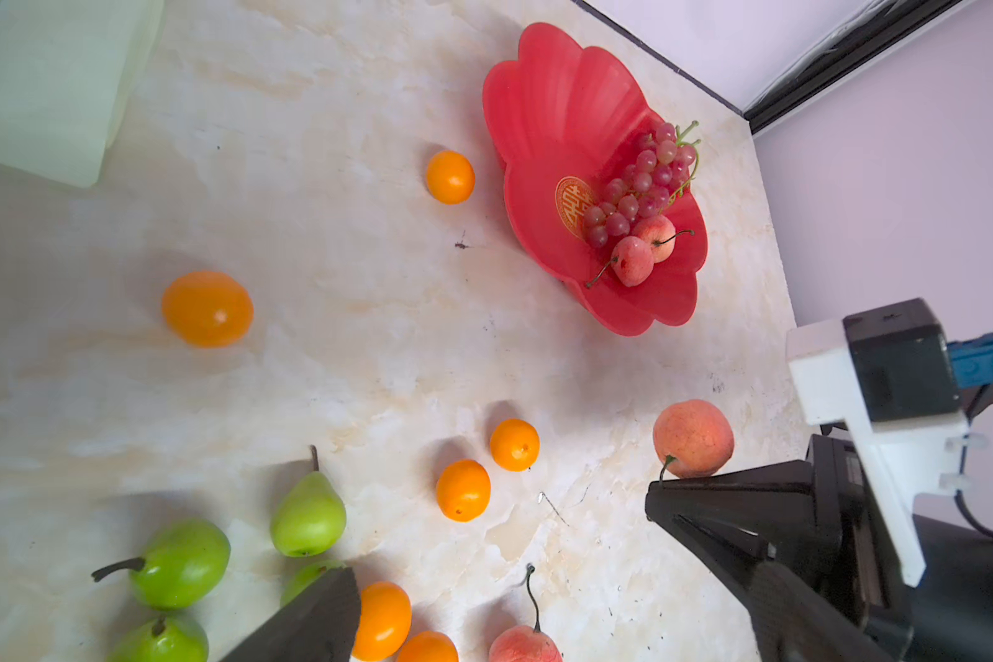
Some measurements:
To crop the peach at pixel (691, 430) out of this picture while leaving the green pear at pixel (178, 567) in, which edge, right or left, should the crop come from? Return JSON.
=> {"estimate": "right"}
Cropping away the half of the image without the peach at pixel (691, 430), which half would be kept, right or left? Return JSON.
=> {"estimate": "right"}
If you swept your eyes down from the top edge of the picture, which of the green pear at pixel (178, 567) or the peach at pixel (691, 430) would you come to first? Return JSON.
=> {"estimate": "the peach"}
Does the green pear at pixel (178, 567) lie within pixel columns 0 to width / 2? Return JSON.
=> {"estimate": "yes"}
